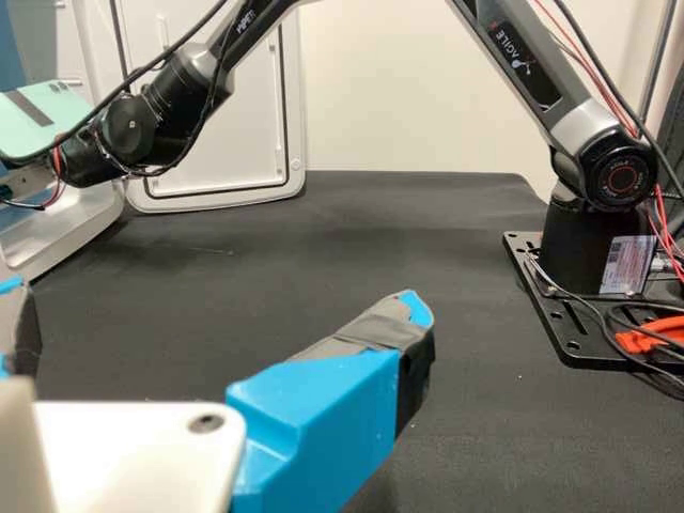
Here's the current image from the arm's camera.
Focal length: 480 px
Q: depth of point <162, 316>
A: Close to 45.4 centimeters.
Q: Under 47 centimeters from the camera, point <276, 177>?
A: no
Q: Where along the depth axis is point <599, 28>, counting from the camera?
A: Depth: 81.2 centimeters.
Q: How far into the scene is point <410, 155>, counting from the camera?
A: Point <410, 155> sits about 89.6 centimeters away.
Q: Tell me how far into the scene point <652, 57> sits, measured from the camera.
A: About 82.4 centimeters.
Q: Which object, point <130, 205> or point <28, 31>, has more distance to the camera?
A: Point <130, 205> lies farther out.
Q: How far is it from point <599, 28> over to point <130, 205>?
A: It comes to 81.4 centimeters.
